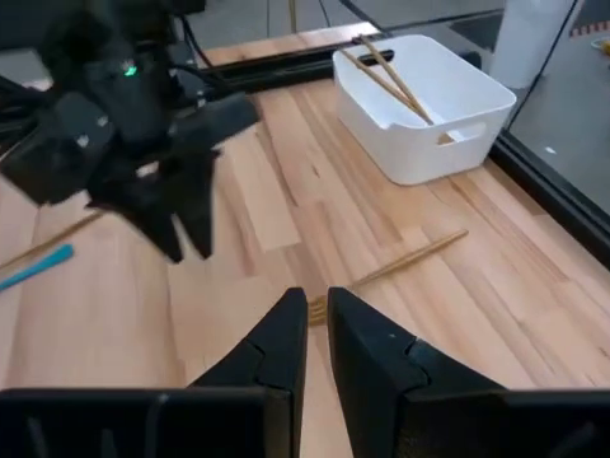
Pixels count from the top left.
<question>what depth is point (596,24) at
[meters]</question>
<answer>About 2.643m</answer>
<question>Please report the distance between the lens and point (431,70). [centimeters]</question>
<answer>About 54.1cm</answer>
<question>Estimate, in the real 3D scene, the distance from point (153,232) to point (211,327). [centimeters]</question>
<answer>About 9.9cm</answer>
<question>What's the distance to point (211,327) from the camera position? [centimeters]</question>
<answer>About 34.9cm</answer>
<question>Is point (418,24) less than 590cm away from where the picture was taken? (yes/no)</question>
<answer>Yes</answer>
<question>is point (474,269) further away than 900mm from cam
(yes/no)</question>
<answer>No</answer>
